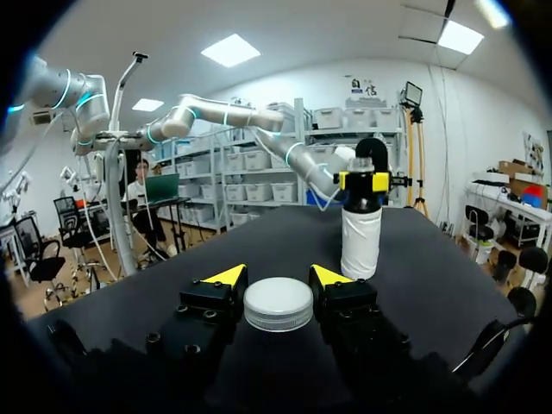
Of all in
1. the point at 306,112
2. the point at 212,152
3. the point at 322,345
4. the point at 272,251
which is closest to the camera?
the point at 322,345

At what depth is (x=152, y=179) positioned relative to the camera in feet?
4.051

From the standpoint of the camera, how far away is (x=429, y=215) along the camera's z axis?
1.844m

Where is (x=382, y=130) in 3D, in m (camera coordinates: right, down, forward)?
(1.066, -0.767, 1.570)

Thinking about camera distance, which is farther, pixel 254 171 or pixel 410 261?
pixel 254 171

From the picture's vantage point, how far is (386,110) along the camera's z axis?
4.924ft

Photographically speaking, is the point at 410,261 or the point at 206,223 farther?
the point at 206,223

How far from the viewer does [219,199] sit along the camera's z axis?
106.79 inches

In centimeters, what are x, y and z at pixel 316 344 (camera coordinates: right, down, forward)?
(3.9, 15.3, 15.2)

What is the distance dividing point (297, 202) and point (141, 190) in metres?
1.934

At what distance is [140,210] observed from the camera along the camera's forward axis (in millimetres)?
1062

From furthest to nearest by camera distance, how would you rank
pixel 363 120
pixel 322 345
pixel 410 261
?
pixel 363 120 → pixel 410 261 → pixel 322 345

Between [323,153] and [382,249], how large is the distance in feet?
5.278

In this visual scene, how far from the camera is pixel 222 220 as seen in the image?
2.752 metres

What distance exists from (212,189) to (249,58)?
200.8cm

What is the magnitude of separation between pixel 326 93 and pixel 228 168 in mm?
1774

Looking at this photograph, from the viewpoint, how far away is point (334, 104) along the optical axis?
2164mm

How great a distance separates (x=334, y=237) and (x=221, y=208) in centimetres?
254.2

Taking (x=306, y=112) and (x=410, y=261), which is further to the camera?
(x=306, y=112)

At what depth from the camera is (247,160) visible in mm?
2264

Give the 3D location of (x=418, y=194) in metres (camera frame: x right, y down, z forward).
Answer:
(1.780, -0.125, 1.843)

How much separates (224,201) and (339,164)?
7.483ft

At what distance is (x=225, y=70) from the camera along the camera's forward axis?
2230 mm
